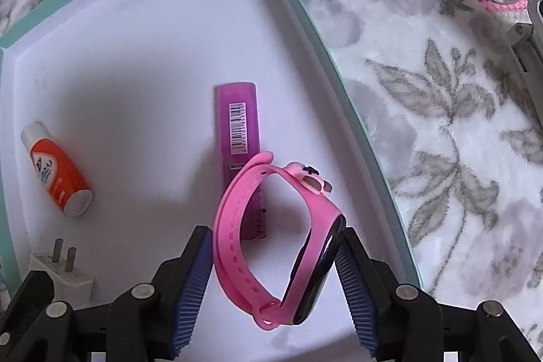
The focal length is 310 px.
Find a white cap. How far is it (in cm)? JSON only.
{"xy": [35, 131], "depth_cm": 15.9}
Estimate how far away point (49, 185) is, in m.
0.14
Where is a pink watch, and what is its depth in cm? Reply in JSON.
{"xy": [271, 312], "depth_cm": 10.3}
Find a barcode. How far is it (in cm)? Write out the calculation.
Position in the image: (238, 136)
Endpoints: (236, 103), (239, 154)
Size in pixels = sqrt((239 - 236)**2 + (154 - 103)**2) = 51 px
True size ~ 2.6 cm
Depth = focal length * true size / size in pixels = 310 * 2.6 / 51 = 15.8 cm
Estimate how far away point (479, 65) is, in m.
0.16
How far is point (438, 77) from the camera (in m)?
0.16
